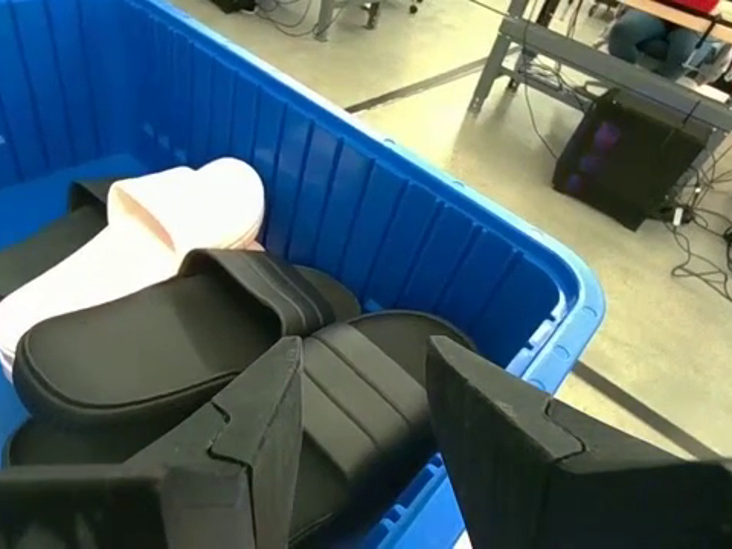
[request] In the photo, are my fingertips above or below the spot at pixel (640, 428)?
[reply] above
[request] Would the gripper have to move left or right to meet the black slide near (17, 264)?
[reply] left
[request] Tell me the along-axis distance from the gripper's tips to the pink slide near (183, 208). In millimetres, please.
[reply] roughly 290 mm
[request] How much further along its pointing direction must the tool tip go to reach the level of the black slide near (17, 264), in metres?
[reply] roughly 0.31 m
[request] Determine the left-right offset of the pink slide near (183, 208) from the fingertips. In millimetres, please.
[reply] left by 125 mm
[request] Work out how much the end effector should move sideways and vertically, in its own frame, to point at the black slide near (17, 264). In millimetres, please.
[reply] left by 279 mm, down by 88 mm
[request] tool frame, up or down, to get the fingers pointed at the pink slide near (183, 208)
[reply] down
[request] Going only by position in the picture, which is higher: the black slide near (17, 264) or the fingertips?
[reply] the black slide near (17, 264)
